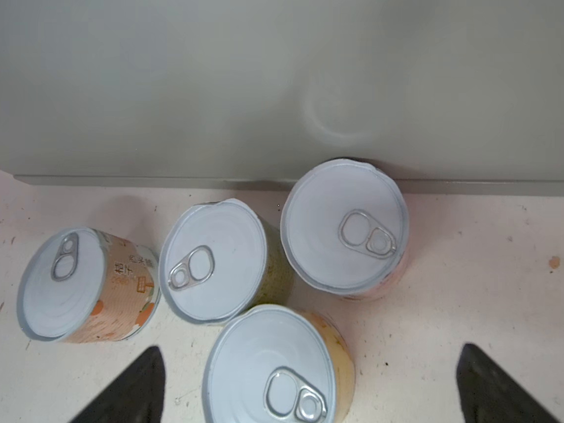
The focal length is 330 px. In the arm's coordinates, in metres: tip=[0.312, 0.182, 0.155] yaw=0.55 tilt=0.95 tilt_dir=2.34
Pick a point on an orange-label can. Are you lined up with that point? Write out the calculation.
Orange-label can: at (82, 284)
Where the gripper would land, going straight down: (365, 352)
Error right in the image ≈ -0.184 m
Error up in the image ≈ 0.042 m
Image right, in the arm's axes = (cos(yaw), sin(yaw)) = (cos(0.55), sin(0.55)) = (0.853, 0.523)
Image up, in the arm's axes = (-sin(yaw), cos(yaw)) = (-0.523, 0.853)
Move = error right × image right + error up × image up = -0.184 × (0.853, 0.523) + 0.042 × (-0.523, 0.853) = (-0.179, -0.060) m
New position = tip + move = (0.312, 0.182) + (-0.179, -0.060) = (0.133, 0.122) m
Distance to move = √((-0.179)² + (-0.060)²) = 0.189 m
Lined up (within 0.02 m)? 0.189 ≥ 0.02, so no
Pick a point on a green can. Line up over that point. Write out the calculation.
Green can: at (217, 261)
Where the gripper would land, going straight down: (365, 352)
Error right in the image ≈ -0.080 m
Error up in the image ≈ 0.050 m
Image right, in the arm's axes = (cos(yaw), sin(yaw)) = (cos(0.55), sin(0.55)) = (0.853, 0.523)
Image up, in the arm's axes = (-sin(yaw), cos(yaw)) = (-0.523, 0.853)
Move = error right × image right + error up × image up = -0.080 × (0.853, 0.523) + 0.050 × (-0.523, 0.853) = (-0.094, 0.001) m
New position = tip + move = (0.312, 0.182) + (-0.094, 0.001) = (0.218, 0.183) m
Distance to move = √((-0.094)² + 0.001²) = 0.094 m
Already lined up (within 0.02 m)? 0.094 ≥ 0.02, so no
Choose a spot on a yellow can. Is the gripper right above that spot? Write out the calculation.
Yellow can: at (277, 386)
Where the gripper would land, going straight down: (365, 352)
Error right in the image ≈ -0.039 m
Error up in the image ≈ -0.014 m
Image right, in the arm's axes = (cos(yaw), sin(yaw)) = (cos(0.55), sin(0.55)) = (0.853, 0.523)
Image up, in the arm's axes = (-sin(yaw), cos(yaw)) = (-0.523, 0.853)
Move = error right × image right + error up × image up = -0.039 × (0.853, 0.523) + (-0.014) × (-0.523, 0.853) = (-0.026, -0.032) m
New position = tip + move = (0.312, 0.182) + (-0.026, -0.032) = (0.286, 0.150) m
Distance to move = √((-0.026)² + (-0.032)²) = 0.041 m
Lined up (within 0.02 m)? 0.041 ≥ 0.02, so no
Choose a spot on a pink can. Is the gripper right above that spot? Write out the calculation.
Pink can: at (346, 223)
Where the gripper would land, going straight down: (365, 352)
Error right in the image ≈ 0.002 m
Error up in the image ≈ 0.064 m
Image right, in the arm's axes = (cos(yaw), sin(yaw)) = (cos(0.55), sin(0.55)) = (0.853, 0.523)
Image up, in the arm's axes = (-sin(yaw), cos(yaw)) = (-0.523, 0.853)
Move = error right × image right + error up × image up = 0.002 × (0.853, 0.523) + 0.064 × (-0.523, 0.853) = (-0.032, 0.056) m
New position = tip + move = (0.312, 0.182) + (-0.032, 0.056) = (0.280, 0.238) m
Distance to move = √((-0.032)² + 0.056²) = 0.064 m
Lined up (within 0.02 m)? 0.064 ≥ 0.02, so no
